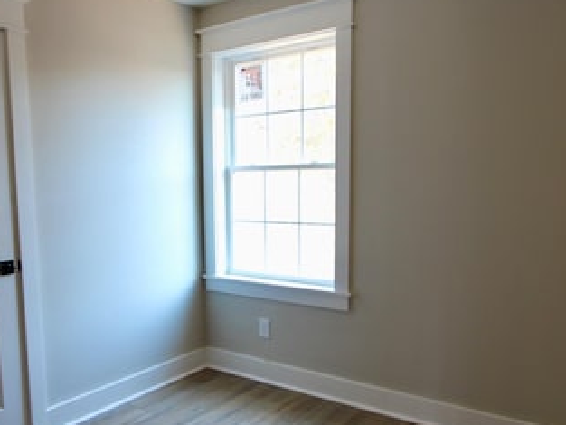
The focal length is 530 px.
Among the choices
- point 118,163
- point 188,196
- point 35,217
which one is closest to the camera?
point 35,217

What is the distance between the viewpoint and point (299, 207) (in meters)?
3.48

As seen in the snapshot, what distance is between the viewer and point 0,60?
2.48m

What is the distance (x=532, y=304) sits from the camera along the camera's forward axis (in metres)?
2.76

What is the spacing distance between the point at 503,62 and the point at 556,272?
1.02 m

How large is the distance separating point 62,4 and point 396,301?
8.01 ft

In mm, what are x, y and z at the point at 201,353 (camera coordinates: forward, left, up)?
(3813, 609, -1037)

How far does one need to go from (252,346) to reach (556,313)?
5.94 ft

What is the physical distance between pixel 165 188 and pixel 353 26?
1.49m

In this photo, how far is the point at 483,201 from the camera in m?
2.85

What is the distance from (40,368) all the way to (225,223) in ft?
5.28

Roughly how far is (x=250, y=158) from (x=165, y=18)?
1.05 metres

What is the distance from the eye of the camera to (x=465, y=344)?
292 centimetres

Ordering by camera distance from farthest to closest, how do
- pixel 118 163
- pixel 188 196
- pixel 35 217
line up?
pixel 188 196 > pixel 118 163 > pixel 35 217

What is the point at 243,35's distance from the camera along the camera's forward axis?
3486 millimetres

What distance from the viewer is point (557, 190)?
2689 mm

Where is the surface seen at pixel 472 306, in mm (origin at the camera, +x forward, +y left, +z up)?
(2896, -952, -492)

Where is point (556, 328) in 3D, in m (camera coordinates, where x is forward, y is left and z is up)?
(2.71, -1.26, -0.56)

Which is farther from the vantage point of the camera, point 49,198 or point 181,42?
point 181,42

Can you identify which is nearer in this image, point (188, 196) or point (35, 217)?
point (35, 217)

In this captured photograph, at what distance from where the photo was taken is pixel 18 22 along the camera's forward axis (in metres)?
2.54

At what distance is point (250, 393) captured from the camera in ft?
11.1

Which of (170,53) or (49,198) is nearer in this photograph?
(49,198)
